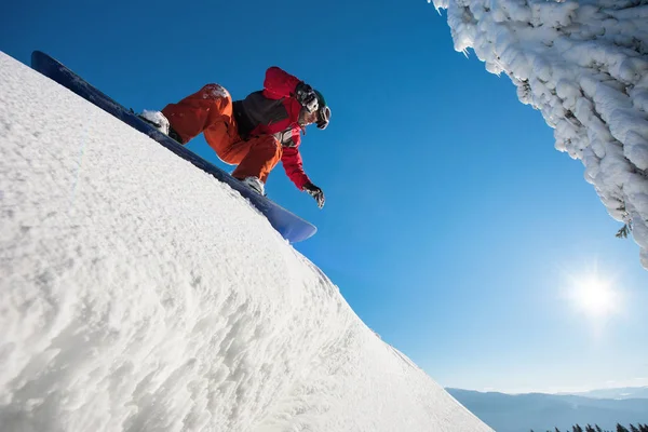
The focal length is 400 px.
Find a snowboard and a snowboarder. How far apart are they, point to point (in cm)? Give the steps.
Snowboard: pixel (126, 116), depth ≈ 152.3 cm
Snowboarder: pixel (251, 126), depth ≈ 239.6 cm
Difference across the image ≈ 34.9 cm
Depth difference = 239.6 - 152.3 = 87.3 cm
Total distance = sqrt(difference across the image^2 + depth difference^2) = sqrt(34.9^2 + 87.3^2) = 94.0 cm
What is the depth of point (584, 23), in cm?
134.5
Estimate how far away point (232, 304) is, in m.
0.835
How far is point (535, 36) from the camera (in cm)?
147.1
